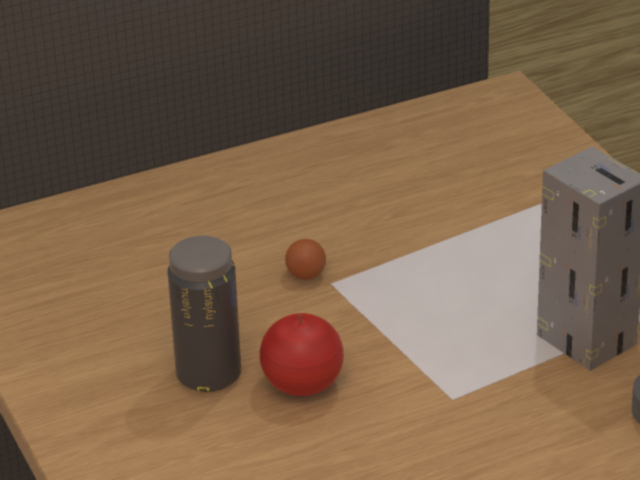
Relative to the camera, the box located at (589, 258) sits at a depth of 2.07 m.
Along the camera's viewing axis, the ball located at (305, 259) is 2.25 m out.
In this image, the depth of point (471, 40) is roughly 2.69 m.
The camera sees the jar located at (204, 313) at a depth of 2.07 m.
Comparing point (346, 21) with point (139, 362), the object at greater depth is point (346, 21).
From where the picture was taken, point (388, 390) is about 2.12 m away.
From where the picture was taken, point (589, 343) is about 2.12 m away.
